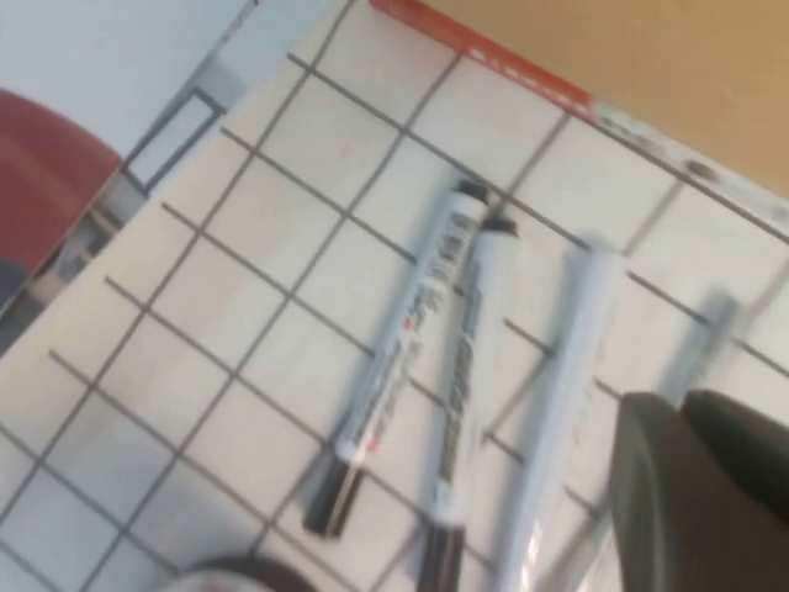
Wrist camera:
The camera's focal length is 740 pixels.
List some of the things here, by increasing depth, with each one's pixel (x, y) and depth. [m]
- cardboard box: [700, 88], 0.259 m
- white plastic stick: [711, 361], 0.269 m
- white plastic stick: [602, 271], 0.272 m
- whiteboard marker: [429, 287], 0.277 m
- whiteboard marker: [491, 265], 0.285 m

